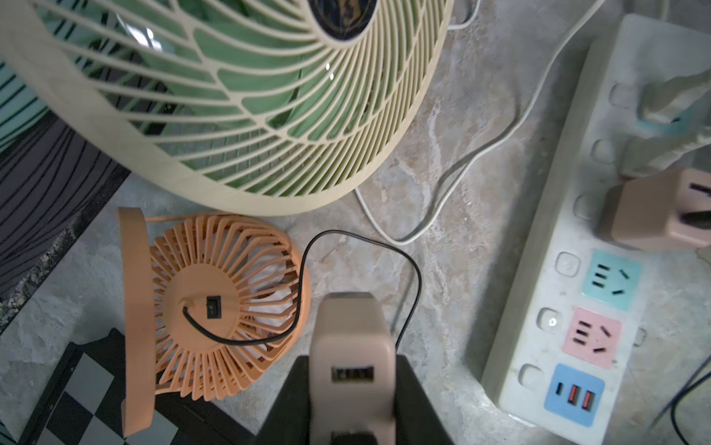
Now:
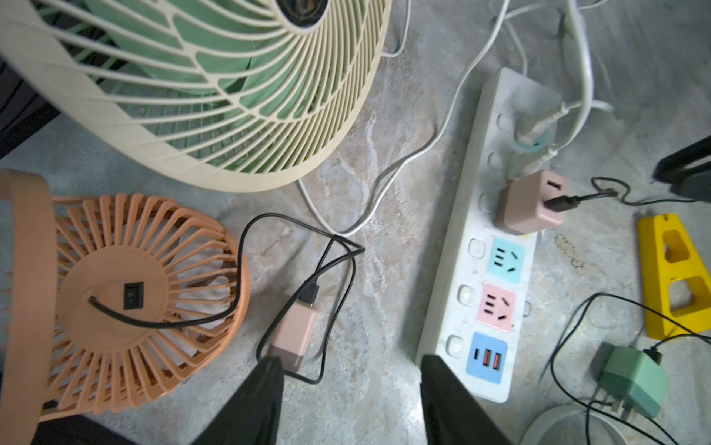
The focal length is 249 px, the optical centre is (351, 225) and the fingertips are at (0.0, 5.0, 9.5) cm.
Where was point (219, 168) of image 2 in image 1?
[275, 197]
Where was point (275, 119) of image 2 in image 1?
[325, 141]
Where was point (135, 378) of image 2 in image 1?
[227, 371]
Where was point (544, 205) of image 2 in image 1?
[681, 220]
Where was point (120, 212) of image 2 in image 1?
[200, 234]
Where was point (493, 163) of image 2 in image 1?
[599, 154]
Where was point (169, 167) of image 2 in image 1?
[230, 205]
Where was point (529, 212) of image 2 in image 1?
[654, 227]
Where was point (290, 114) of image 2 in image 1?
[340, 132]
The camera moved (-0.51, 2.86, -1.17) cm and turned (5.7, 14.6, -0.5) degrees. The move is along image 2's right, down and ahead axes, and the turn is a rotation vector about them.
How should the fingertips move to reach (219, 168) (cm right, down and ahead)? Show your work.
Same point in image 1: (275, 197)
Lens distortion: small
With the camera's turn undone = (275, 197) rotated by (-5.7, -14.6, 0.5) degrees = (199, 219)
Parallax in y = 219 - 168 = 51 px
Pixels from centre = 219 - 225 = -6 px
Depth = (focal length × move down - pixels from centre × move ahead) / parallax = (249 × 2.86 - (-6) × (-1.17)) / 51 = (712.14 - 7.02) / 51 = 705.12 / 51 = 13.8 cm
Right of the camera ≈ -7.3 cm
Down from the camera ≈ -3.0 cm
From the fingertips = (right, down, depth) - fingertips = (-7.3, -3.0, 13.8) - (0.0, 5.0, 9.5) = (-7.3, -8.0, 4.3) cm
Between the fingers? no
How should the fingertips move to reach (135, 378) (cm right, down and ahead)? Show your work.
Same point in image 1: (227, 371)
Lens distortion: small
With the camera's turn undone = (227, 371) rotated by (-5.7, -14.6, 0.5) degrees = (117, 439)
Parallax in y = 439 - 378 = 61 px
Pixels from centre = 439 - 225 = 214 px
Depth = (focal length × move down - pixels from centre × move ahead) / parallax = (249 × 2.86 - 214 × (-1.17)) / 61 = (712.14 - (-250.38)) / 61 = 962.52 / 61 = 15.8 cm
Right of the camera ≈ -13.8 cm
Down from the camera ≈ 9.1 cm
From the fingertips = (right, down, depth) - fingertips = (-13.8, 9.1, 15.8) - (0.0, 5.0, 9.5) = (-13.8, 4.1, 6.3) cm
Between the fingers? no
